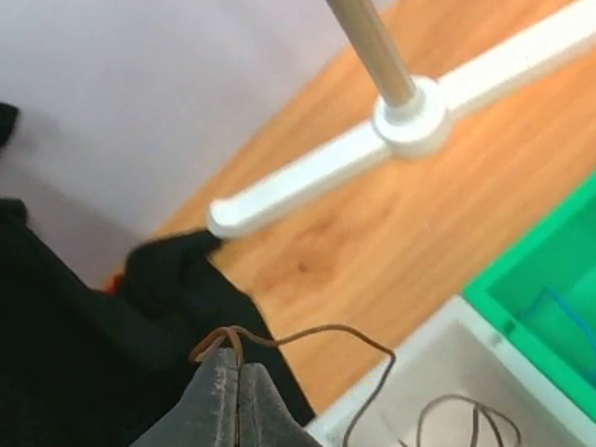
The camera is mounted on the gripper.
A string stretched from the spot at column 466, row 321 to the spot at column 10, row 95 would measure 36 centimetres.
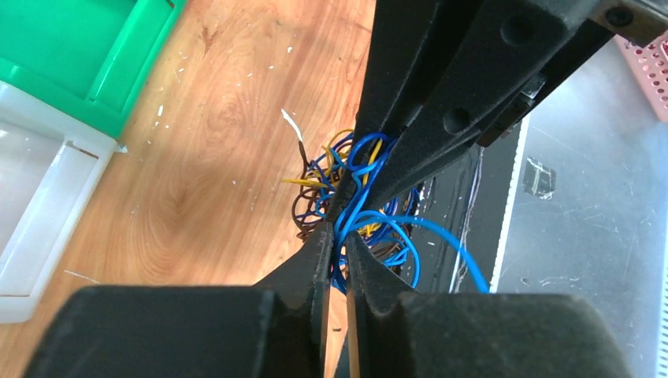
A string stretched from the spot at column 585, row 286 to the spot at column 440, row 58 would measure 48 centimetres.
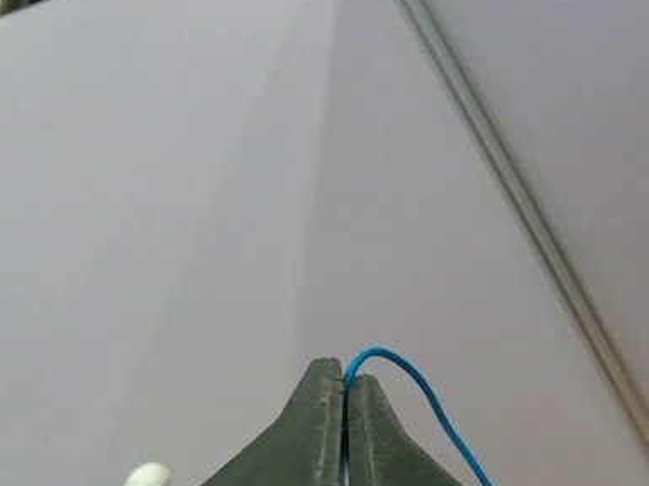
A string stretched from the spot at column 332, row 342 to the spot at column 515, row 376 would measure 27 centimetres.
